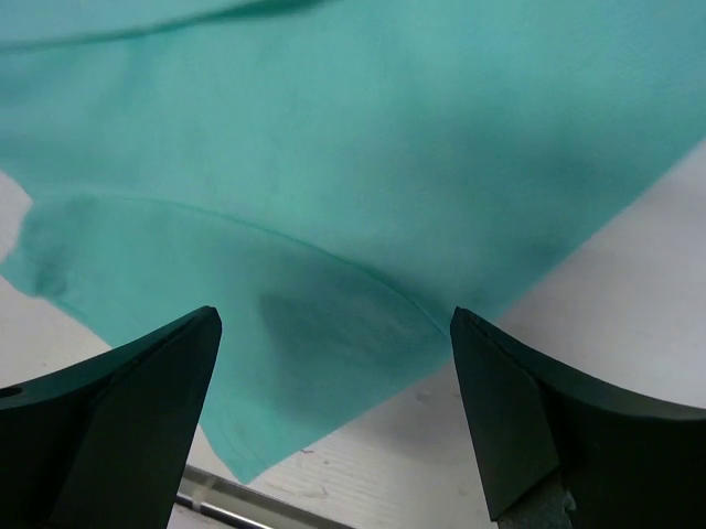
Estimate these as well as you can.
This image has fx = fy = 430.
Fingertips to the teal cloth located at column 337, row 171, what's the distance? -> roughly 5.2 centimeters
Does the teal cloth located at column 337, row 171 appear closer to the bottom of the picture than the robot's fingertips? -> no
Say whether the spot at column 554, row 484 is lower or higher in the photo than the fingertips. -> lower
